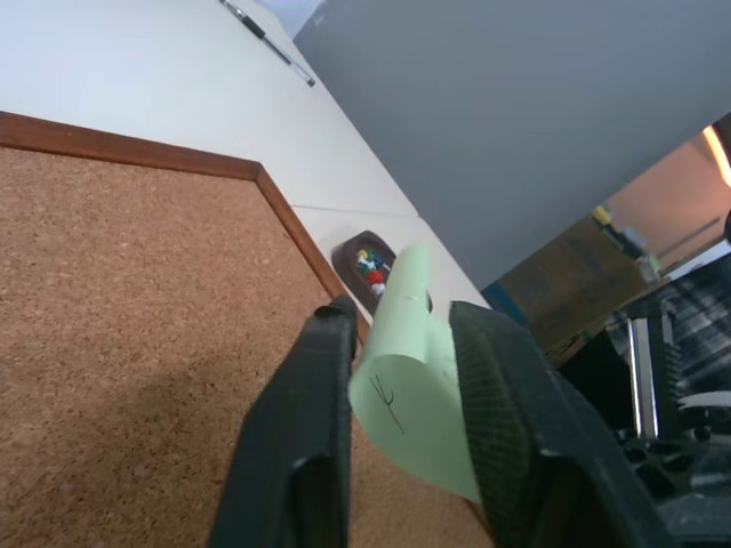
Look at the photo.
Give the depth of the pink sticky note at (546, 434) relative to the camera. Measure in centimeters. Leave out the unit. Pink sticky note not visible.
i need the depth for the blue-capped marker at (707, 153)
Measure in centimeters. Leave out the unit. Blue-capped marker not found.
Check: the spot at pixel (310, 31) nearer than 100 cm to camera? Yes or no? Yes.
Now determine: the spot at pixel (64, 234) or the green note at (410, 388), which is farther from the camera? spot at pixel (64, 234)
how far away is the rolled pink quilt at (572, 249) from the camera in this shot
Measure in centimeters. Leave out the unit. No rolled pink quilt in this image.
